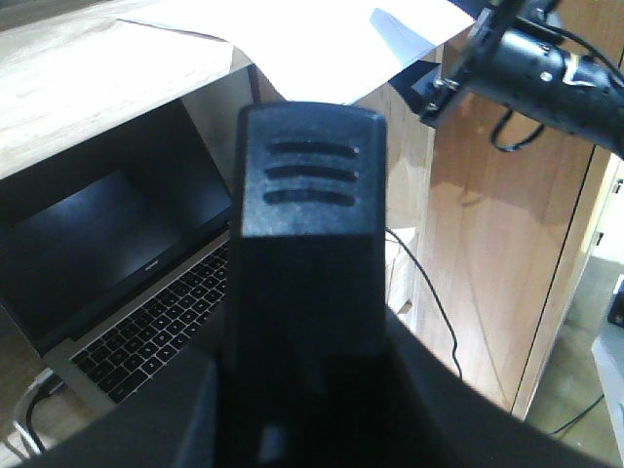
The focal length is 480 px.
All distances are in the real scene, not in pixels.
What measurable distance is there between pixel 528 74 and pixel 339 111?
312 mm

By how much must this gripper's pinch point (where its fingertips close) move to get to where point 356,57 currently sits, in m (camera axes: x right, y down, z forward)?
(0.041, -0.143, 0.230)

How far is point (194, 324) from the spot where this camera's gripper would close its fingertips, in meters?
0.464

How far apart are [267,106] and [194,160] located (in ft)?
1.920

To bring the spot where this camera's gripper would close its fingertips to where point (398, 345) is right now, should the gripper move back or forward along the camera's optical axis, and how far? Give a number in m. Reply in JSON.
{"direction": "back", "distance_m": 0.026}

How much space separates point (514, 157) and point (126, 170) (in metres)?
0.538

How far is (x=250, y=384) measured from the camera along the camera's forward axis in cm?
8.9

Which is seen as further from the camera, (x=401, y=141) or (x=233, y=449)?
(x=401, y=141)

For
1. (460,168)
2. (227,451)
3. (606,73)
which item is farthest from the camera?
(460,168)

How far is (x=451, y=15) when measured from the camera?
0.424 metres

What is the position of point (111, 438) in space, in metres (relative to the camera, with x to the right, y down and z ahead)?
(-0.027, 0.032, 0.069)

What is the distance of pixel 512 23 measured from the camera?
347 mm

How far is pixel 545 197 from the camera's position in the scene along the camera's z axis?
72.3cm

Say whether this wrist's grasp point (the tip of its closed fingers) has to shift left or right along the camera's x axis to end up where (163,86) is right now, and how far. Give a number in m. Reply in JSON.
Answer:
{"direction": "left", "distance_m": 0.081}

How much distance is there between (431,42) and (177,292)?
0.405 m

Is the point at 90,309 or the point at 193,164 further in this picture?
the point at 193,164

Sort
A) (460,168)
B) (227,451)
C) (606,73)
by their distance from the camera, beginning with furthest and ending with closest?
(460,168) > (606,73) > (227,451)

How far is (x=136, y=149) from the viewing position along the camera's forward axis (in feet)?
1.990

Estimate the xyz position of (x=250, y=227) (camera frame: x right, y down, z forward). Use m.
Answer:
(-0.009, 0.003, 0.091)

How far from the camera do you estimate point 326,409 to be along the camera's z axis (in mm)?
90

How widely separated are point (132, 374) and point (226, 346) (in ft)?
1.570

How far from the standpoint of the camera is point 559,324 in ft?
2.716

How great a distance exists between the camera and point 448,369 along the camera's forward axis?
9.0cm

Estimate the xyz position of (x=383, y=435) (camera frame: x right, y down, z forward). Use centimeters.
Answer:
(1.5, 4.0, 8.6)

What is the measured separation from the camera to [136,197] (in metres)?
0.608

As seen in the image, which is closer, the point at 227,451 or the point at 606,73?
the point at 227,451
